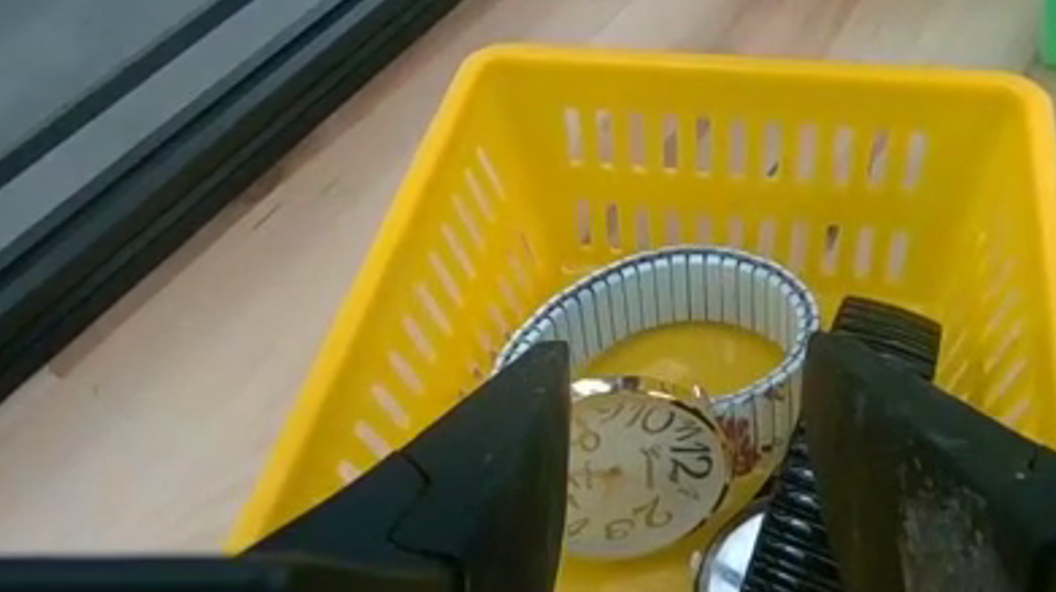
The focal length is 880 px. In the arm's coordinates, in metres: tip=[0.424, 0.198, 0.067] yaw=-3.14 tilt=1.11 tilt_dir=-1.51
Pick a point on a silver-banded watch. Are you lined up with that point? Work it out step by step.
Silver-banded watch: pixel (652, 452)
Spot straight below the gripper: (714, 558)
Error right in the image ≈ -0.010 m
Error up in the image ≈ 0.014 m
Image right, in the arm's axes = (cos(yaw), sin(yaw)) = (cos(-3.14), sin(-3.14)) = (-1.000, -0.002)
Image up, in the arm's axes = (-sin(yaw), cos(yaw)) = (0.002, -1.000)
Move = error right × image right + error up × image up = -0.010 × (-1.000, -0.002) + 0.014 × (0.002, -1.000) = (0.010, -0.014) m
Target = tip + move = (0.424, 0.198) + (0.010, -0.014) = (0.434, 0.184) m
Distance to move = √(0.010² + (-0.014)²) = 0.017 m
Lined up (within 0.02 m)? 0.017 < 0.02, so yes
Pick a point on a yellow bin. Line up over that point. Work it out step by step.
Yellow bin: pixel (746, 104)
Spot straight below the gripper: (714, 558)
Error right in the image ≈ 0.013 m
Error up in the image ≈ 0.074 m
Image right, in the arm's axes = (cos(yaw), sin(yaw)) = (cos(-3.14), sin(-3.14)) = (-1.000, -0.002)
Image up, in the arm's axes = (-sin(yaw), cos(yaw)) = (0.002, -1.000)
Move = error right × image right + error up × image up = 0.013 × (-1.000, -0.002) + 0.074 × (0.002, -1.000) = (-0.013, -0.074) m
Target = tip + move = (0.424, 0.198) + (-0.013, -0.074) = (0.411, 0.124) m
Distance to move = √((-0.013)² + (-0.074)²) = 0.075 m
Lined up already (within 0.02 m)? 0.075 ≥ 0.02, so no
